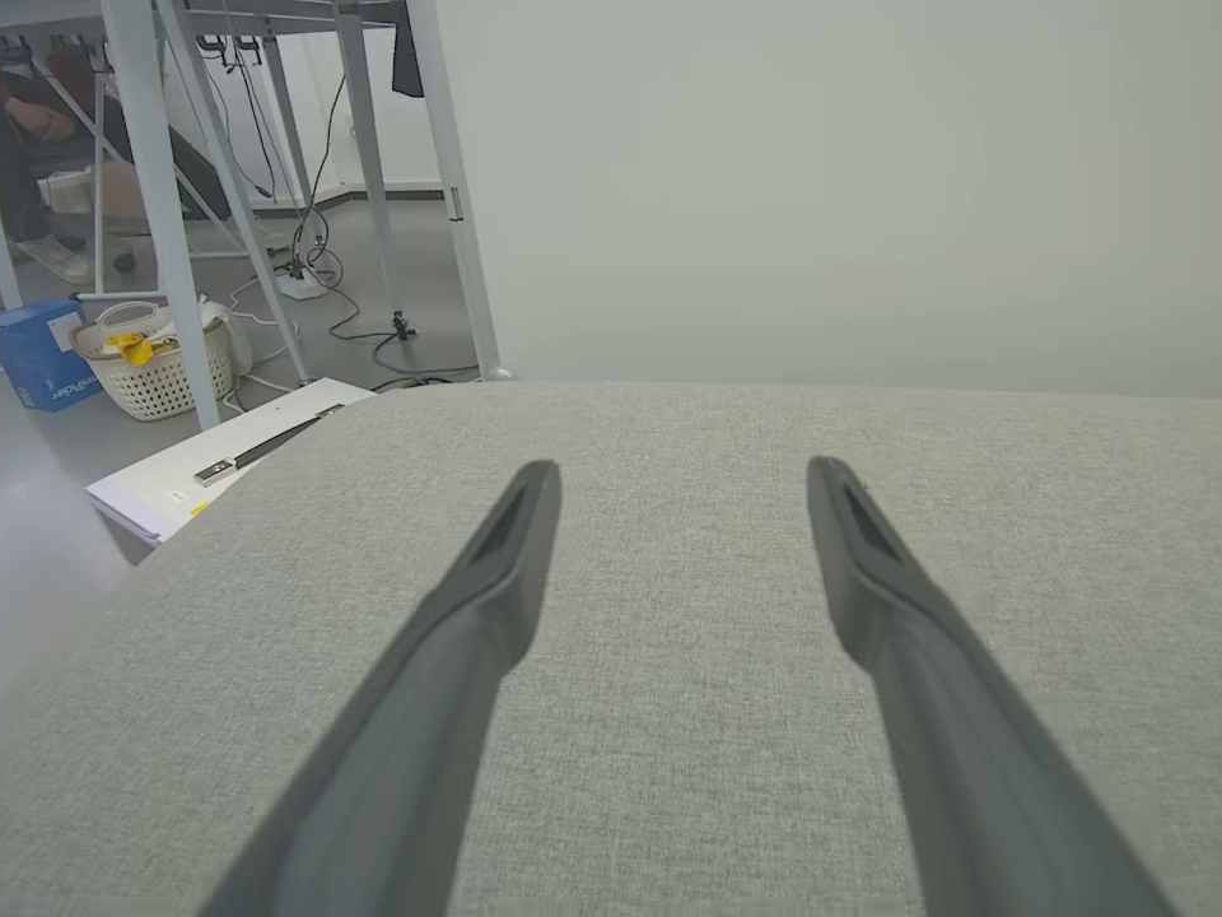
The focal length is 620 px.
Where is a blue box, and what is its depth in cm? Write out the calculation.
Position in the image: (29, 333)
Opposite edges: (25, 306), (67, 405)
Span in pixels = sqrt((67 - 25)^2 + (405 - 306)^2) = 108 px
True span: about 21.1 cm
Distance from the camera = focal length * true span / span in pixels = 620 * 21.1 / 108 = 121.1 cm
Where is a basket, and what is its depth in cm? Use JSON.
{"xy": [148, 390], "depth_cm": 116.9}
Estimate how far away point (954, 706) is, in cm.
6.6
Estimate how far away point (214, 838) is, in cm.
18.9
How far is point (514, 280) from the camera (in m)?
0.57
